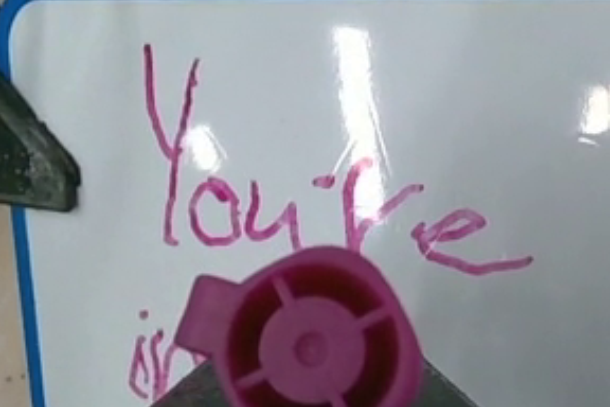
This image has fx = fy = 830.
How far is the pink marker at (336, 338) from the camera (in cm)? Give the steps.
Physical size ~ 1.6 cm
Opposite edges: (221, 379), (405, 314)
Apparent size = sqrt((405 - 221)**2 + (379 - 314)**2) = 195 px
Depth = focal length * physical size / apparent size = 830 * 1.6 / 195 = 6.8 cm
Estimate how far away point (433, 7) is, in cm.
17.7
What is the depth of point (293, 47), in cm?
19.6
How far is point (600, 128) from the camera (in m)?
0.16
